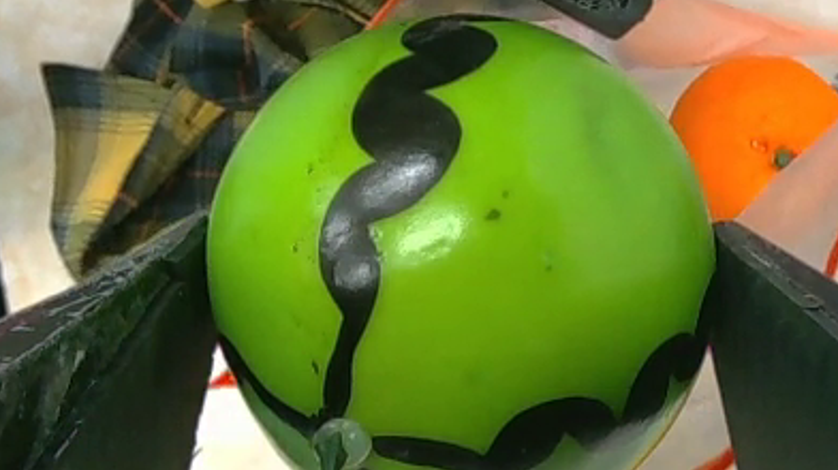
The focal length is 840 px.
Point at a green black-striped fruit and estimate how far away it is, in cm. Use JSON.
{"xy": [462, 255], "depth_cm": 10.4}
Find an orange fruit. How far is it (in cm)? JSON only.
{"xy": [757, 110], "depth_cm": 32.0}
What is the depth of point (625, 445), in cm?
11.8
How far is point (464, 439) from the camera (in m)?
0.11
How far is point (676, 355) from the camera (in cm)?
11.9
